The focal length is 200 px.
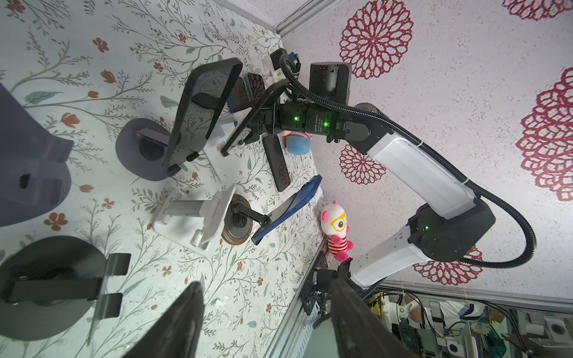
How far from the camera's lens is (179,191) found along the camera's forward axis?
1.045 feet

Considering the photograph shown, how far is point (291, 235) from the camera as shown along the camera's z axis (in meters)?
0.568

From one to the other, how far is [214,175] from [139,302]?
0.677ft

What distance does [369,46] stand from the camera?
2.119 feet

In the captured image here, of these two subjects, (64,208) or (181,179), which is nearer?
(64,208)

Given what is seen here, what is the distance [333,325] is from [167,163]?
0.743 feet

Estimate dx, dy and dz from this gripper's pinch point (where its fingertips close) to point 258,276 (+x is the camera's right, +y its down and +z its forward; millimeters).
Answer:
(-22, 151, 342)

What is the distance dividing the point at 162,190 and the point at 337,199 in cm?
72.4

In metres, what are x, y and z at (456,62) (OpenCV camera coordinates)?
(0.522, -0.299, 0.555)

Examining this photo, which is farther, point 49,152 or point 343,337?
point 49,152

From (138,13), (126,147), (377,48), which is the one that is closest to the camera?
(126,147)

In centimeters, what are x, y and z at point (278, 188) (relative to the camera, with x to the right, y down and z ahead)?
(2.5, 2.7, 54.5)

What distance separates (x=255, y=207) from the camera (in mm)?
462

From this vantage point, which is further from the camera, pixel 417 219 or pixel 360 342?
pixel 417 219

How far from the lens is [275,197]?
1.749ft

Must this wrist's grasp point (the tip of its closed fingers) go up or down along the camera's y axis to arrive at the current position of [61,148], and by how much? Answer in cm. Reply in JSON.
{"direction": "up", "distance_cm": 7.6}

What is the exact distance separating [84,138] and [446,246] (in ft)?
1.874

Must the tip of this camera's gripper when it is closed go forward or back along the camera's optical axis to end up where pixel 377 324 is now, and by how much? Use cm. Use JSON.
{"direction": "back", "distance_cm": 3.4}

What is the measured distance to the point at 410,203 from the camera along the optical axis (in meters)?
0.720

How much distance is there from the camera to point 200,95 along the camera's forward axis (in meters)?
0.183

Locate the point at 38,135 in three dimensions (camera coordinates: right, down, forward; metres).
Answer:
(-0.189, -0.032, 0.164)

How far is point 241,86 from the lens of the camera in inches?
18.63

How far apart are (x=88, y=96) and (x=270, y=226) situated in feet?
0.946

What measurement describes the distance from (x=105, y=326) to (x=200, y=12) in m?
0.521

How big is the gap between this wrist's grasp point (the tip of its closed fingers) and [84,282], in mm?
193

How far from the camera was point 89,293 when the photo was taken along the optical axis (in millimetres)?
181

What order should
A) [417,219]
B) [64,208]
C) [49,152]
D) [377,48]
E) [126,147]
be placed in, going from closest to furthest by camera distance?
[49,152]
[64,208]
[126,147]
[417,219]
[377,48]
